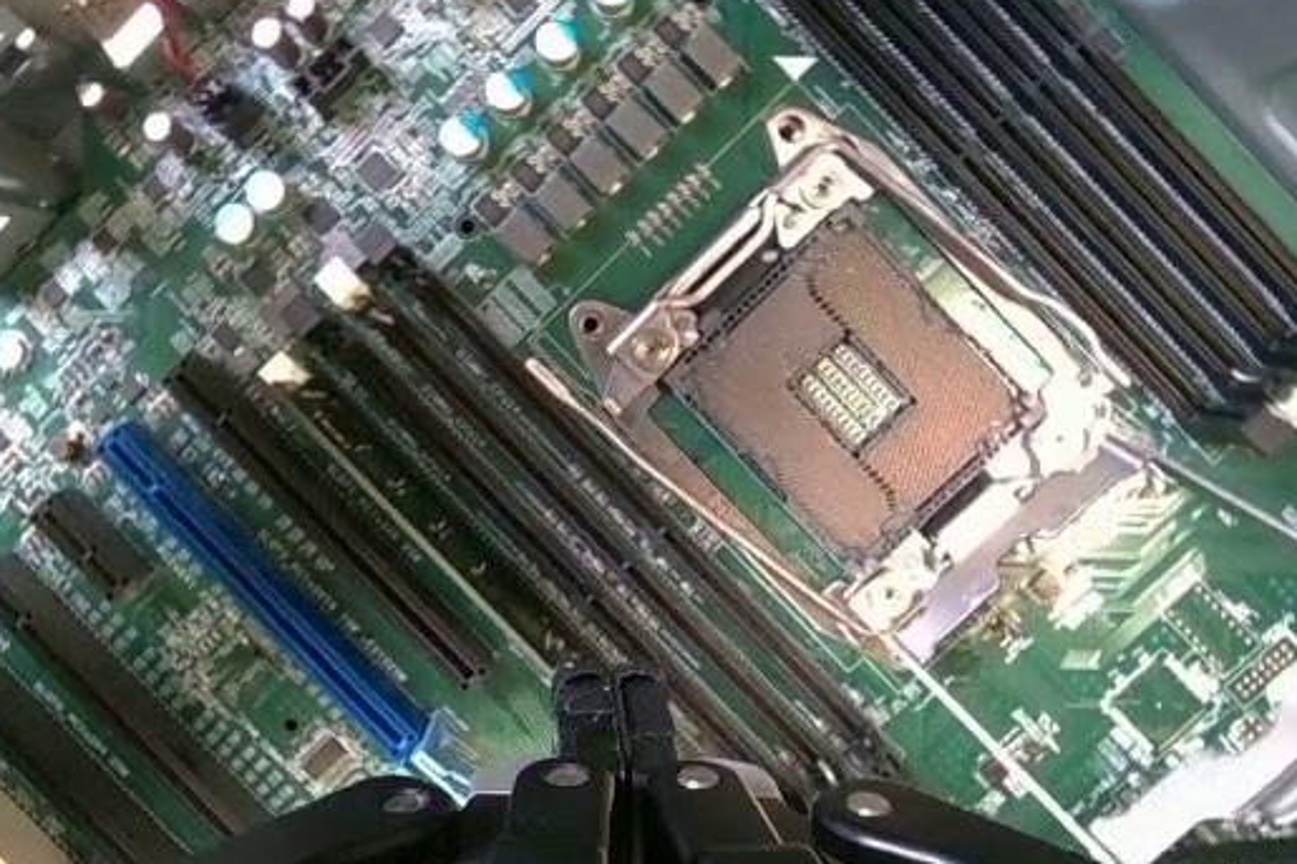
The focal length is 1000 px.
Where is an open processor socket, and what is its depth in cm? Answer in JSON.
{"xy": [865, 396], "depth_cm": 20.2}
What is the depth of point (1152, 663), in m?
0.203
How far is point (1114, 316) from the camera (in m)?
0.195
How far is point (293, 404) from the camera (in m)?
0.178
